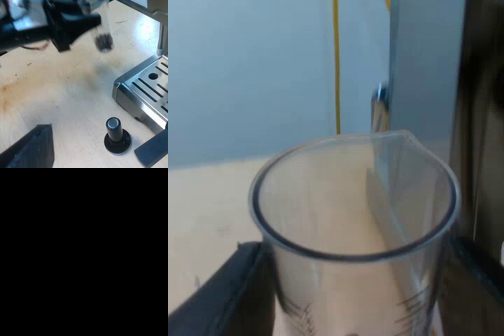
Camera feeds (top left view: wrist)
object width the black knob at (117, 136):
4.6cm
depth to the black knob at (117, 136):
37.0cm
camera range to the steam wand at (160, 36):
40.6cm
